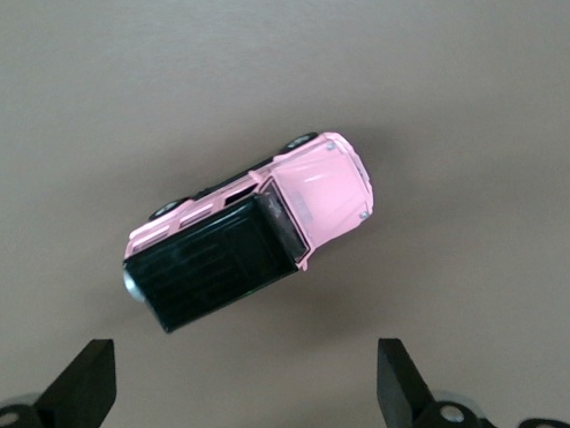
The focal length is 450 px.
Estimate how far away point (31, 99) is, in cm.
23.3
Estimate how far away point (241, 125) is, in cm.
23.9
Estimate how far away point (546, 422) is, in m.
0.097
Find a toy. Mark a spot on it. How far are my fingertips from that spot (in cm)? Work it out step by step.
Where the fingertips would meet: at (247, 347), depth ≈ 16.4 cm
Toy: at (217, 245), depth ≈ 19.8 cm
Ahead = object depth - fingertip depth = 19.8 - 16.4 = 3.4 cm
Right of the fingertips ≈ -1.6 cm
Down from the fingertips ≈ -3.3 cm
Total distance = sqrt(ahead^2 + right^2 + down^2) = sqrt(3.4^2 + (-1.6)^2 + (-3.3)^2) = 5.0 cm
